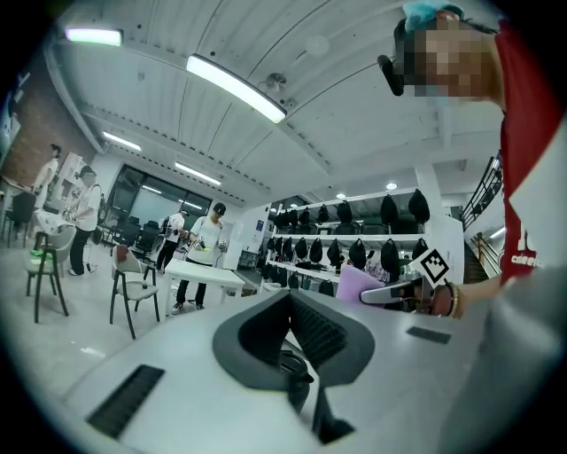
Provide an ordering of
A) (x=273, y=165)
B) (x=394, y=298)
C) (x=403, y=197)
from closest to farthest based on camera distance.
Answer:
(x=394, y=298)
(x=403, y=197)
(x=273, y=165)

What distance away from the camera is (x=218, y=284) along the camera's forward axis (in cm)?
121.9

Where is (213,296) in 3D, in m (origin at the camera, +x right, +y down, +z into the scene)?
(-1.471, 1.455, 2.338)

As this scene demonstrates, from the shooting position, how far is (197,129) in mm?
1867

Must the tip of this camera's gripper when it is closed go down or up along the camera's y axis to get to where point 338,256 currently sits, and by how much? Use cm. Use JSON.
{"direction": "down", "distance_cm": 25.8}

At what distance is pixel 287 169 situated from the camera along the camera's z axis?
2.751 m

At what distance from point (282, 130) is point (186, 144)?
2.269 m

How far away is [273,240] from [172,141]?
309.6cm

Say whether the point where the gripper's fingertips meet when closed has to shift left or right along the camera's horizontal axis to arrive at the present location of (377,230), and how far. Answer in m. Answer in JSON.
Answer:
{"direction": "right", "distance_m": 0.938}

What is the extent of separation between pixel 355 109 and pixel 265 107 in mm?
1088

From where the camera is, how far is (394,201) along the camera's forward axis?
3.698ft

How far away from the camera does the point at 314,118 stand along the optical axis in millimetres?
1497

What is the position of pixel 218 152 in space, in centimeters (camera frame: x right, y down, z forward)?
(-146.6, -156.1, 250.4)

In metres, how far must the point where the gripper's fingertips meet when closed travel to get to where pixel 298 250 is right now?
1.536

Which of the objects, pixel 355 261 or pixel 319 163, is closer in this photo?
pixel 355 261

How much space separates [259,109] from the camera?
1.166m

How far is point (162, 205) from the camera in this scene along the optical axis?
134.14 inches

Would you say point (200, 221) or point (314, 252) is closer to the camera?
point (314, 252)

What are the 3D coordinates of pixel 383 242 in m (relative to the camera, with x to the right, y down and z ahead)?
(0.895, 0.161, 1.077)

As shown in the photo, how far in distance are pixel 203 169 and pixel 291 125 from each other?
281.2 cm

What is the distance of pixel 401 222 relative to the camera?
41.67 inches

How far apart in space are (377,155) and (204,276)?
2.914 m

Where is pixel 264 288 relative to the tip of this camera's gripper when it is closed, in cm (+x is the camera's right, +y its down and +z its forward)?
(-35.3, 95.0, 186.9)

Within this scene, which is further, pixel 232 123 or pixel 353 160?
pixel 353 160

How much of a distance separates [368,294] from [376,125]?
210.4 centimetres

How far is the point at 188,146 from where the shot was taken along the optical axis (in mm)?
2327

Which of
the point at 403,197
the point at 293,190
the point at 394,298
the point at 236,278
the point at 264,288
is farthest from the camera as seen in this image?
the point at 293,190
